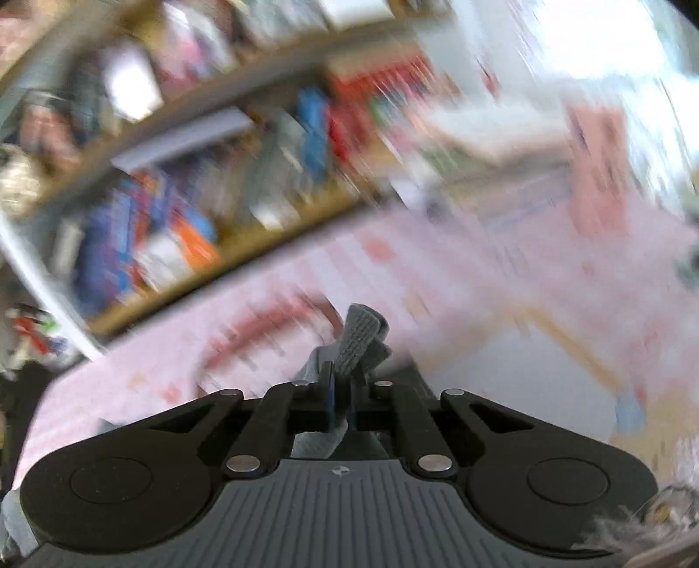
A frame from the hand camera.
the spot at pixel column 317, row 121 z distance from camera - 53.7 cm.
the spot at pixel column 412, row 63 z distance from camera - 51.7 cm.
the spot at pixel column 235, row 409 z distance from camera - 8.1 cm.
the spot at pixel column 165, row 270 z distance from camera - 52.9 cm.
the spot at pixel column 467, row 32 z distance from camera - 45.8 cm.
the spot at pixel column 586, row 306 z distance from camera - 23.8 cm.
